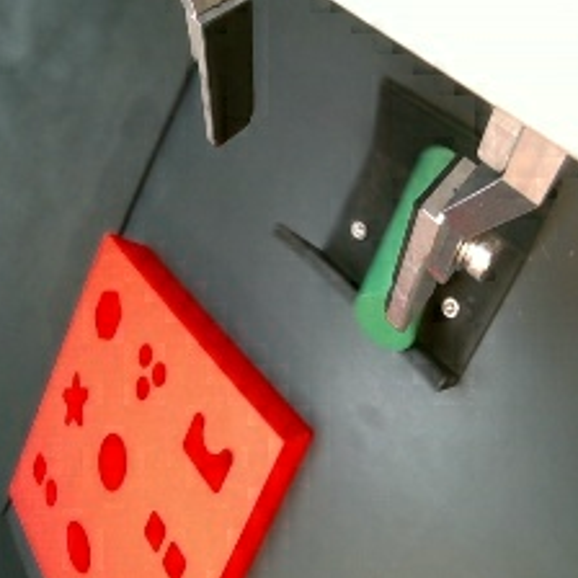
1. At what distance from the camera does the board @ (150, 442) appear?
31.8 centimetres
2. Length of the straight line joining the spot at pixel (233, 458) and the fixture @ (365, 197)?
17.0 centimetres
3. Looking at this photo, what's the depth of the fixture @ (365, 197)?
30.1 centimetres
